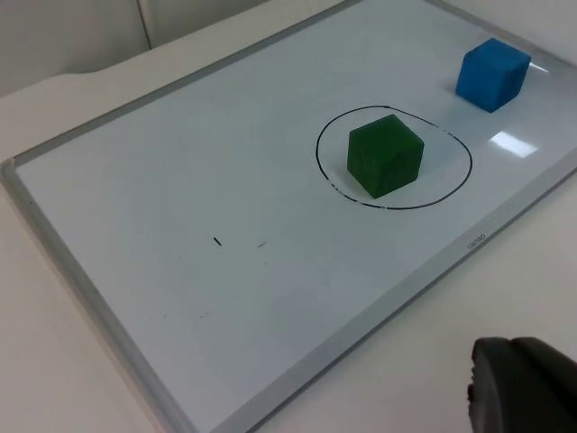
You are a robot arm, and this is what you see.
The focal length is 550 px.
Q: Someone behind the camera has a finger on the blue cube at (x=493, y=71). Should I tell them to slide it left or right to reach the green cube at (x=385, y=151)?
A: left
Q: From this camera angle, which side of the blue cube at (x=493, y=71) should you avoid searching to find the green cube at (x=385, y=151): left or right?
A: right
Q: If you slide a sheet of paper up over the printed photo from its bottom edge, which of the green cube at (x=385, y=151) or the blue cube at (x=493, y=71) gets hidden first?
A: the green cube
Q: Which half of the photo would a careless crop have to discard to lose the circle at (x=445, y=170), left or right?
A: right
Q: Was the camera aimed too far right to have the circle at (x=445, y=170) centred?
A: no
